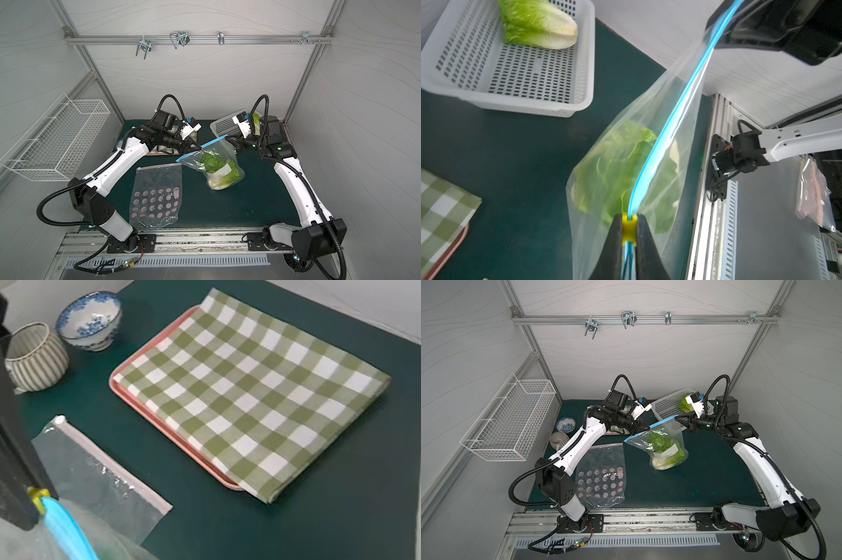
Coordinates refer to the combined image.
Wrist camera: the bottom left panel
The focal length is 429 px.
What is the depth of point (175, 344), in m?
0.690
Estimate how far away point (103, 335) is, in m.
0.704
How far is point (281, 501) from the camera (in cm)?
48.3
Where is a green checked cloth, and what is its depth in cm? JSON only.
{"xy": [248, 392], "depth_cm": 58.6}
